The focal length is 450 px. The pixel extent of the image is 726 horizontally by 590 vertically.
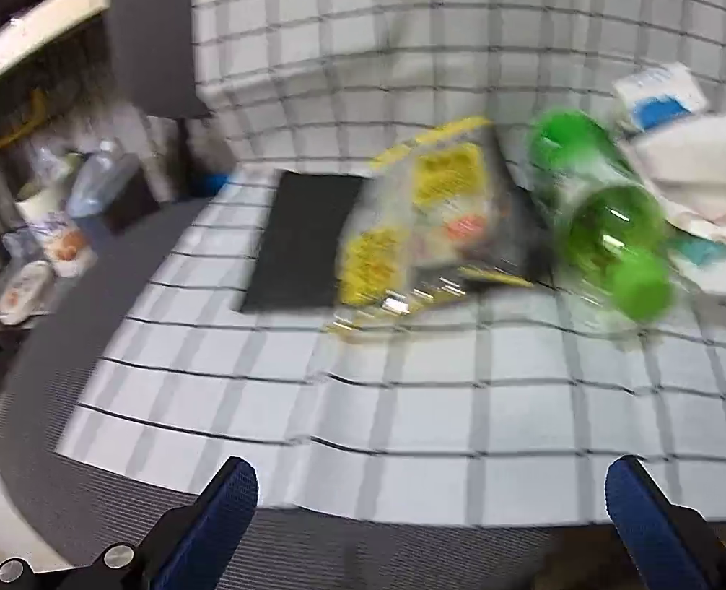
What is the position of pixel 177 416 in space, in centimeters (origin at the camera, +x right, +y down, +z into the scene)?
(-10.9, 6.6, 23.5)

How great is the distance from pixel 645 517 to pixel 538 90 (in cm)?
36.9

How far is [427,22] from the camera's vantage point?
0.31 metres

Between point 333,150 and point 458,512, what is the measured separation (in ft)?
1.17

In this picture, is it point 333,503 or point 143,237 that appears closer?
point 333,503

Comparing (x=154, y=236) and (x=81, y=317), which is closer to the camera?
(x=81, y=317)

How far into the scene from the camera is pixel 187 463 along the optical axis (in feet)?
0.69

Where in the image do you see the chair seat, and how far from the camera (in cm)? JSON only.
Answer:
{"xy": [498, 411], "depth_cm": 19.4}

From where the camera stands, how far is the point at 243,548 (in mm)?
174

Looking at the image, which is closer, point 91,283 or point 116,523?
point 116,523

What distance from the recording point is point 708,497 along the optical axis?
0.14m

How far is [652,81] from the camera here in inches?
9.74

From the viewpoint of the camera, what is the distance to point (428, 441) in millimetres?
193

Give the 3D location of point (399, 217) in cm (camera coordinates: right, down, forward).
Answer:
(2.3, -5.0, 28.3)

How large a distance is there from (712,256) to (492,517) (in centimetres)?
20.3

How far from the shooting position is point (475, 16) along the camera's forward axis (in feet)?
1.00

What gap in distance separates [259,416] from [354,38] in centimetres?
29.7

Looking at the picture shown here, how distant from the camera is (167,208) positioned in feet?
1.40
